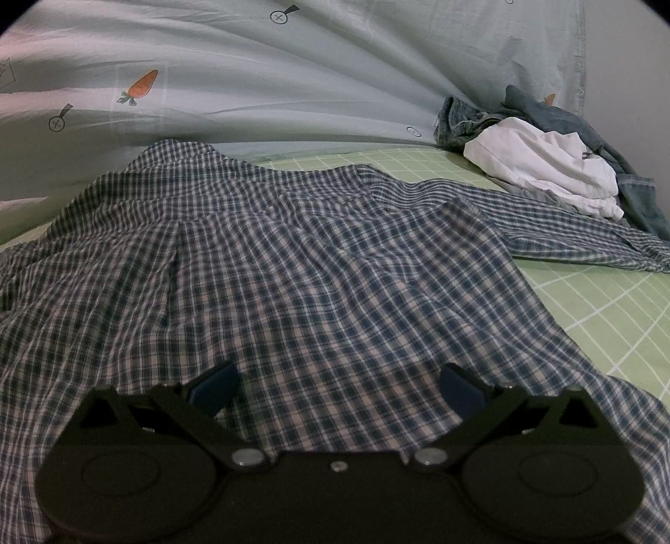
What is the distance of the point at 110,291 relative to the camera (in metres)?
0.173

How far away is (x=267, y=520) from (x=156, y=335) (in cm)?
14.4

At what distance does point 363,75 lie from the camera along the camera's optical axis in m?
0.419

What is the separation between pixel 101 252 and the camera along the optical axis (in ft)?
0.738

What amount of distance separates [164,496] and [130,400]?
0.046m

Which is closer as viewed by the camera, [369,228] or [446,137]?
[369,228]

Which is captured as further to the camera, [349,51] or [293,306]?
[349,51]

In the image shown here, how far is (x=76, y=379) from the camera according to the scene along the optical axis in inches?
4.74

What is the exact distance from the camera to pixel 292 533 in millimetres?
36

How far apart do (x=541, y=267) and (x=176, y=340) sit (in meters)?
0.288

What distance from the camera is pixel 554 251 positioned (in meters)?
0.236

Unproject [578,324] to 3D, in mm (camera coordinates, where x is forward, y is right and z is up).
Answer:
(177, 181, -27)

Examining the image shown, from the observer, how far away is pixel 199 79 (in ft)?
1.070

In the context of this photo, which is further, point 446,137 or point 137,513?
point 446,137

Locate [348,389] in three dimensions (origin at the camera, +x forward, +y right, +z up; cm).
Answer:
(13.7, 0.6, -4.6)

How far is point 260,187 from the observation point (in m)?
0.301

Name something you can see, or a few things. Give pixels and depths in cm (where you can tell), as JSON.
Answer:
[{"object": "green gridded bed sheet", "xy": [606, 301]}, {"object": "blue-and-white checked shirt", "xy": [335, 272], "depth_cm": 19.4}, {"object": "white garment", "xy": [545, 166], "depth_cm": 36.5}]

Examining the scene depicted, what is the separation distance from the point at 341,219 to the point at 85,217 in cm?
31.2
